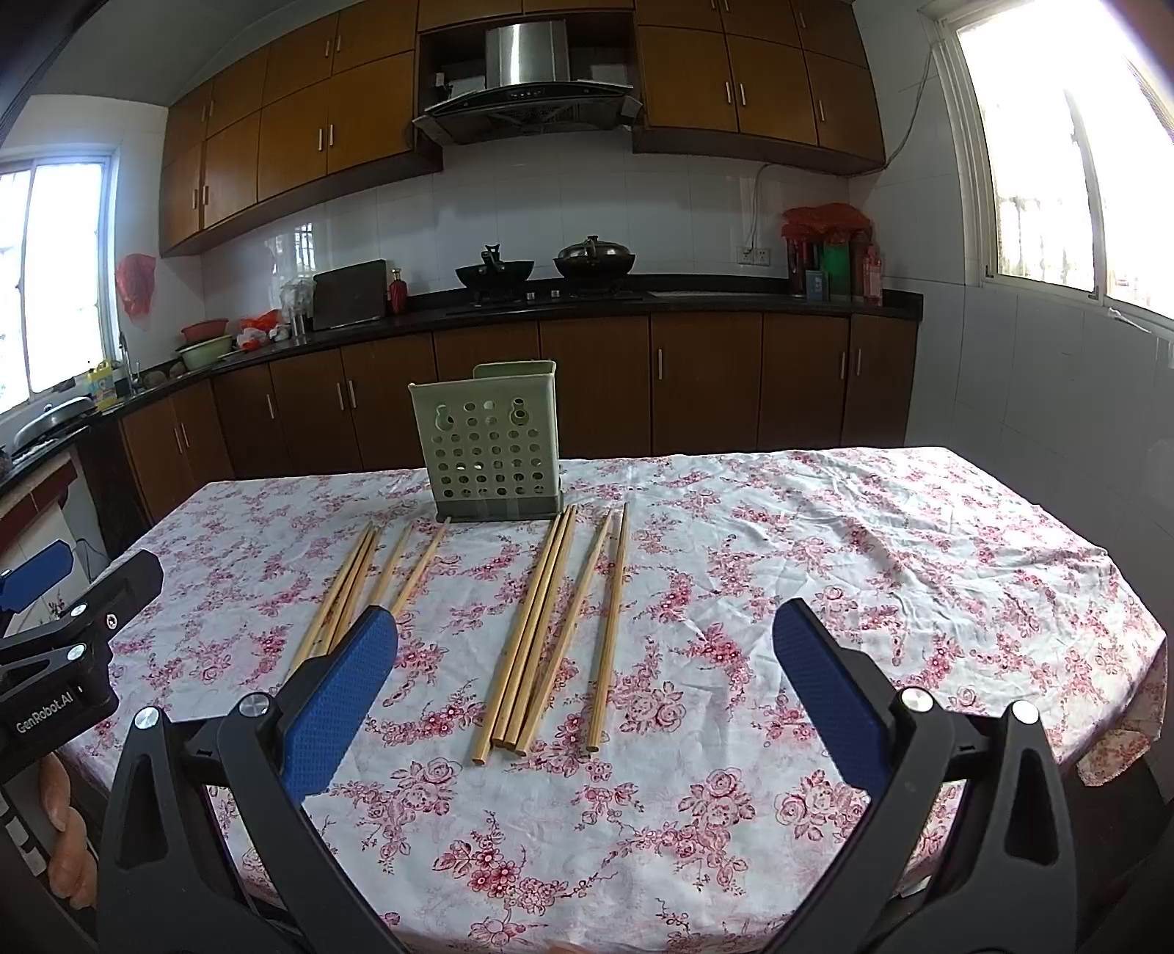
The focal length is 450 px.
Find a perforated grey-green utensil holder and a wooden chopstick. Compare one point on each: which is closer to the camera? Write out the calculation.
Perforated grey-green utensil holder: at (486, 428), depth ≈ 39.2 cm
Wooden chopstick: at (544, 690), depth ≈ 24.0 cm
Comparison: 24.0 < 39.2
Closer: wooden chopstick
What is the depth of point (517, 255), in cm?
183.3
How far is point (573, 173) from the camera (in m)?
1.69
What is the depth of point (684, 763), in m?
0.19
